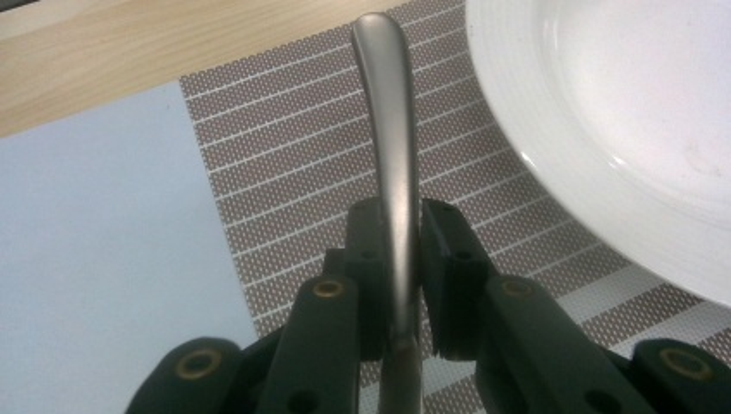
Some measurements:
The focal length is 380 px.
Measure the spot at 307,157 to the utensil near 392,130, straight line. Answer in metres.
0.069

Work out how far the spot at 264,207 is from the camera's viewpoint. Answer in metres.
0.153

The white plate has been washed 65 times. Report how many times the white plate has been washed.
65 times.

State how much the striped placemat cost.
Can't tell from the photo.

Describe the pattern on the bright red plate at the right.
The plate at the right is white, not red, and it looks plain.

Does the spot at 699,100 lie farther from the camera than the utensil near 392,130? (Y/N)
Y

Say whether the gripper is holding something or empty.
The gripper is holding a metal utensil between its fingers.

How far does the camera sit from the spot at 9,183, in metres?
0.157

